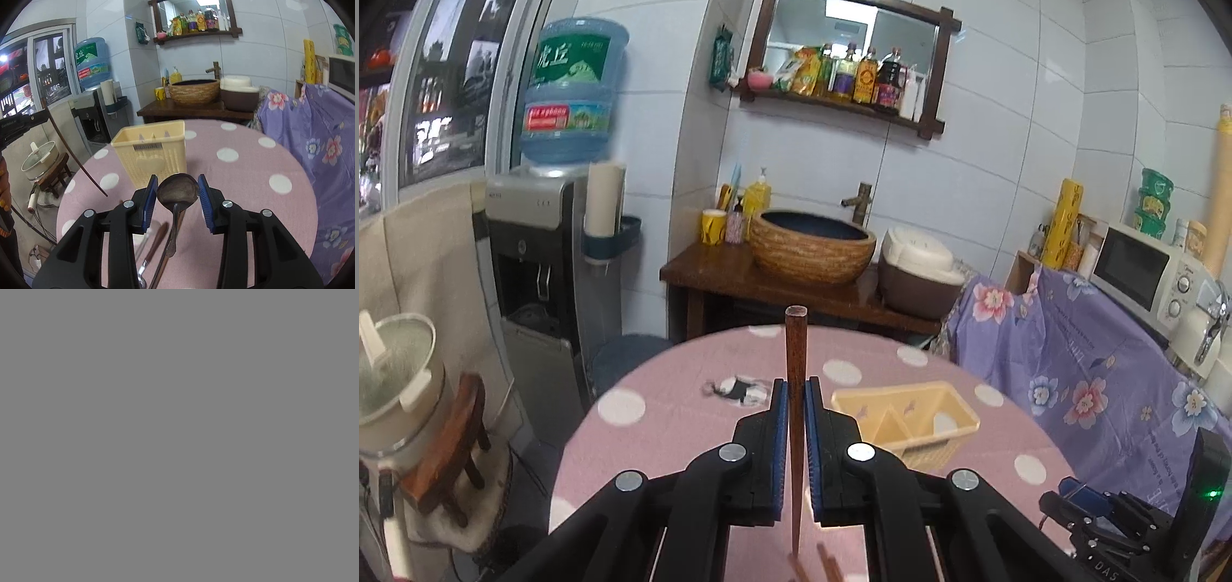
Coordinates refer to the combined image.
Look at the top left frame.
Operator: The metal spoon located at <177, 193> is it farther from camera than point <133, 137>? Answer in JSON.
Robot: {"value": false}
Operator: Camera-to-pink cloth located at <243, 177> range? (Unit: centimeters) Answer in JSON.
Robot: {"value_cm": 31.6}
Operator: I need the actual distance from the pink cloth located at <243, 177> to point <264, 73>, not the on-screen one. (Unit: centimeters) Answer in JSON.
Robot: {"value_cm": 102.8}
Operator: Compute the depth of point <127, 118> in camera coordinates. (Unit: centimeters) Answer in JSON.
Robot: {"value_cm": 110.1}
Operator: Quick one: depth of point <208, 45>? (Unit: centimeters) Answer in JSON.
Robot: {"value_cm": 91.1}
Operator: Point <173, 54> — depth? (Unit: centimeters) Answer in JSON.
Robot: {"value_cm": 105.6}
